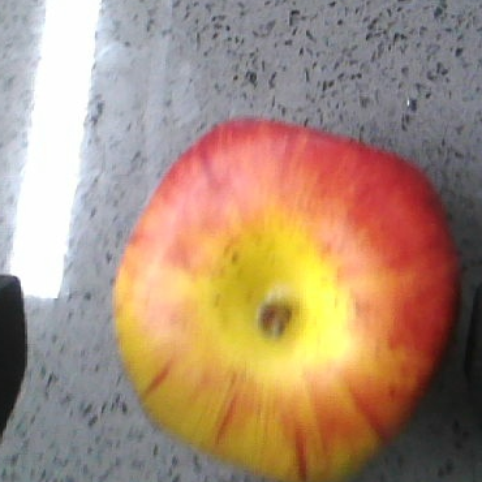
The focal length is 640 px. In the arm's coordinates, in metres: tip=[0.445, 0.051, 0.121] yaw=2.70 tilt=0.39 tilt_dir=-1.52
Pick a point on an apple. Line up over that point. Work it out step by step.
Apple: pixel (287, 282)
Going straight down, the gripper lands at: (250, 323)
Offset right in the picture: about 0.007 m
Offset up in the picture: about 0.009 m
Picture right, in the arm's axes = (cos(yaw), sin(yaw)) = (cos(2.70), sin(2.70)) = (-0.904, 0.427)
Picture up, in the arm's axes = (-sin(yaw), cos(yaw)) = (-0.427, -0.904)
Move = offset right * picture right + offset up * picture up = 0.007 * (-0.904, 0.427) + 0.009 * (-0.427, -0.904) = (-0.010, -0.005) m
Target = tip + move = (0.445, 0.051) + (-0.010, -0.005) = (0.435, 0.046) m
Length of the move = sqrt((-0.010)^2 + (-0.005)^2) = 0.011 m
Lined up already (within 0.02 m)? 0.011 < 0.02, so yes
